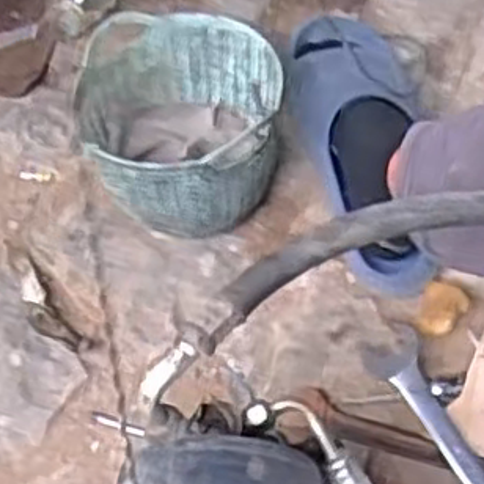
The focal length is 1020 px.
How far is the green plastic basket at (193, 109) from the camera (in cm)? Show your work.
Endpoints: (178, 12), (178, 237)
Actual size: about 21.1 cm
Apparent size = 237 - 12 = 225 px
Distance from the camera = focal length * actual size / apparent size = 1020 * 21.1 / 225 = 95.7 cm
